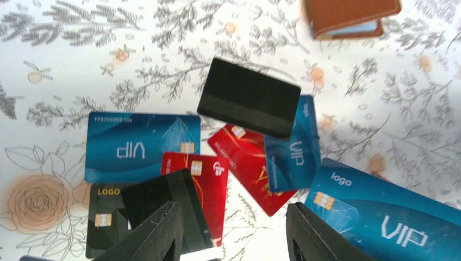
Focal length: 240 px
If the thin blue rectangular plastic card @ (293, 155) were pushed toward the left edge of the photo, would it get horizontally farther from the black VIP card @ (172, 187)?
A: yes
B: no
Answer:
B
Cropping steadily from the right border, which object starts losing pixels first: the black VIP card @ (172, 187) or the thin blue rectangular plastic card @ (293, 155)?
A: the thin blue rectangular plastic card
B: the black VIP card
Answer:
A
If you convert top-origin pixel y to y-up coordinates using y' = height - y, which has the smaller y', the black VIP card @ (172, 187) or the blue VIP card @ (130, 138)?
A: the black VIP card
B: the blue VIP card
Answer:
A
After rotating the image 180 degrees, would the blue VIP card @ (130, 138) be shown higher than the black VIP card @ (172, 187)?
A: yes
B: no
Answer:
B
Is a small rightward camera yaw a good way to centre the blue VIP card @ (130, 138)?
A: yes
B: no
Answer:
B
Would the NumPy slice img[:, img.shape[1] // 2:] include the blue VIP card @ (130, 138)?
A: yes
B: no
Answer:
B
